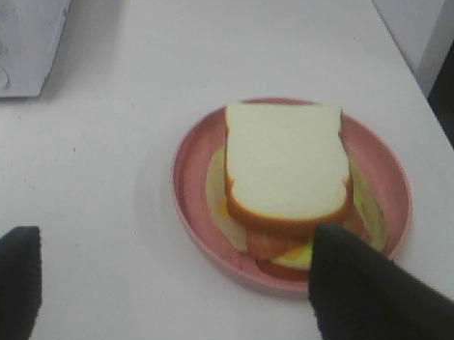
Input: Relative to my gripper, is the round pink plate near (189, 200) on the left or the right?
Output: From what I can see, right.
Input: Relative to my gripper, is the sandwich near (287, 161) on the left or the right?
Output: From what I can see, right.
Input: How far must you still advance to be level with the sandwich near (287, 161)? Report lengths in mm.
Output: Close to 268 millimetres.
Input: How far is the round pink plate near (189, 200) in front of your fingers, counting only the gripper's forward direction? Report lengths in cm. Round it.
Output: Roughly 28 centimetres ahead of the tips.
